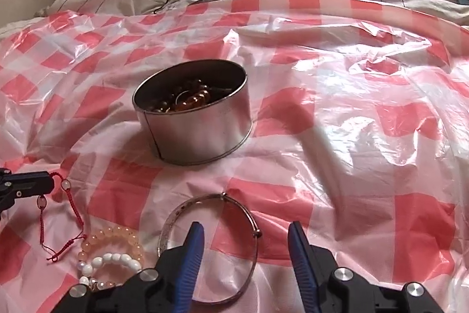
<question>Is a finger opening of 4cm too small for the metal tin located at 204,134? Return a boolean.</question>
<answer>true</answer>
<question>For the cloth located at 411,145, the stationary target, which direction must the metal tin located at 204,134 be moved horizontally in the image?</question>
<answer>right</answer>
